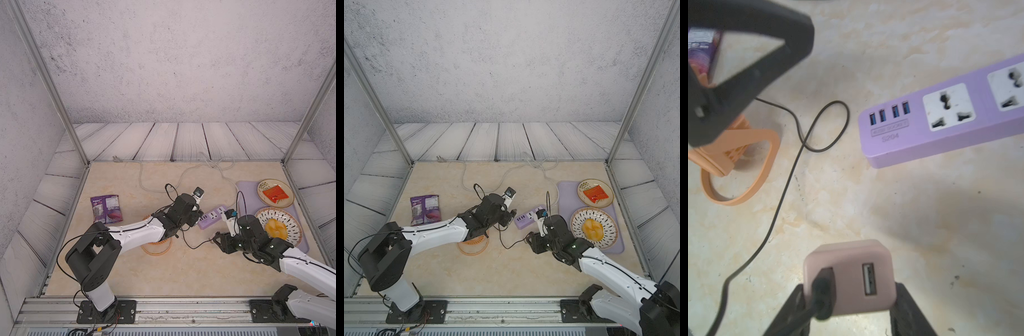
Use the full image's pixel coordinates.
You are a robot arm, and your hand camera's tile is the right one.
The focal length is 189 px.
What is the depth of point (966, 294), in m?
0.143
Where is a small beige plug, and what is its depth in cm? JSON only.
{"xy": [849, 276], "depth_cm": 8.4}
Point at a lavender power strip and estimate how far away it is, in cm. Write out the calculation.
Location: (967, 107)
Opposite edges: (957, 77), (980, 143)
Size in the image = sqrt((980 - 957)^2 + (143 - 77)^2) = 70 px
Physical size ≈ 5.3 cm
Distance from the camera = focal length * physical size / size in the image = 189 * 5.3 / 70 = 14.3 cm
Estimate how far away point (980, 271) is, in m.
0.143
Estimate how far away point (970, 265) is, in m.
0.146
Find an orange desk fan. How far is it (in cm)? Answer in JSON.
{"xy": [715, 159], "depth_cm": 20.4}
